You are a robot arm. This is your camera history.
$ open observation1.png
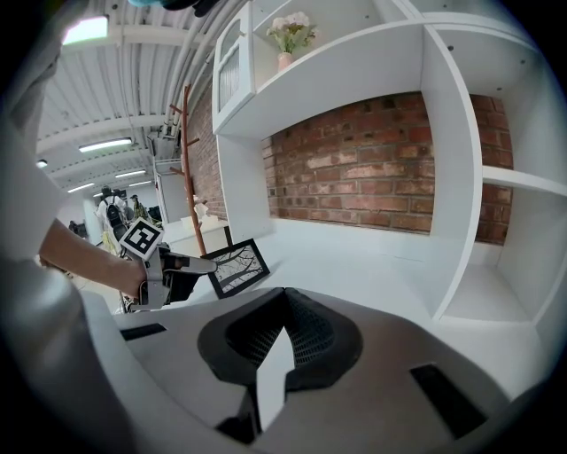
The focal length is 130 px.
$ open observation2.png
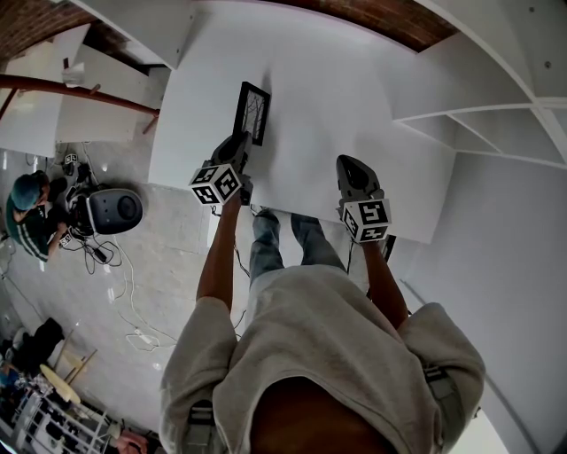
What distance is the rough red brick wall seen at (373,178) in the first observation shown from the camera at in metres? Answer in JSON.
{"answer_m": 0.414}
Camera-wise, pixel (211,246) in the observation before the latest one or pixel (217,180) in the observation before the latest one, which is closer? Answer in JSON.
{"answer": "pixel (211,246) in the observation before the latest one"}
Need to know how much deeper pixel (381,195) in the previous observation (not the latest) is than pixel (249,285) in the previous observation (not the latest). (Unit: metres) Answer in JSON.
{"answer_m": 0.108}
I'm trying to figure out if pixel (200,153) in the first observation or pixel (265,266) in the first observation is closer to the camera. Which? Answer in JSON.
{"answer": "pixel (265,266) in the first observation"}
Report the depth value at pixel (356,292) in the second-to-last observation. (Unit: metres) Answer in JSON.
{"answer_m": 0.257}
